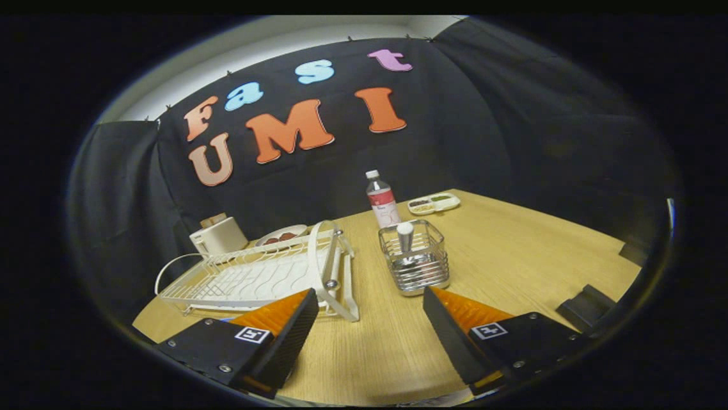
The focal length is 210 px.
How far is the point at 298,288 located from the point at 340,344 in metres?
0.163

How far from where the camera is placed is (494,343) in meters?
0.056

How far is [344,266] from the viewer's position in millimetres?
363

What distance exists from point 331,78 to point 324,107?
0.165 meters

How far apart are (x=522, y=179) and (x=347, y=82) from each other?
88.4 centimetres

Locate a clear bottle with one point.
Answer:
[382, 202]

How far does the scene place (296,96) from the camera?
72.7 cm

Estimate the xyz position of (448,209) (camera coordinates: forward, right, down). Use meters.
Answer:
(0.552, 0.237, 0.012)

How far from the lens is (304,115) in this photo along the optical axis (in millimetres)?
747

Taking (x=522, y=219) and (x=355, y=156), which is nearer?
(x=522, y=219)

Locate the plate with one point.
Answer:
(281, 237)

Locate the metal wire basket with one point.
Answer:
(414,259)

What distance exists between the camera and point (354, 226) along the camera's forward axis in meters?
0.629

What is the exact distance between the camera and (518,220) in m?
0.360

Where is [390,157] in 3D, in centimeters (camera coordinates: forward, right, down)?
(78.9, 10.2, -21.3)

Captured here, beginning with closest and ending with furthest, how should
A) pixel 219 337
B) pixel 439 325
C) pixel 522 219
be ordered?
pixel 219 337, pixel 439 325, pixel 522 219

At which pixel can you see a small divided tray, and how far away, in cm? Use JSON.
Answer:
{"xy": [434, 203], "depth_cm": 61.0}

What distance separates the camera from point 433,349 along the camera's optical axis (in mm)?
150

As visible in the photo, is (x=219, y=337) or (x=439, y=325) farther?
(x=439, y=325)

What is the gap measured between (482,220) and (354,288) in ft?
1.067

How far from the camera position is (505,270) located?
0.232 m

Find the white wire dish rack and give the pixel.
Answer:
(254, 278)

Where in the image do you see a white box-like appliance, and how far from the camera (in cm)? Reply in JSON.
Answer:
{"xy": [219, 236], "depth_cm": 59.1}
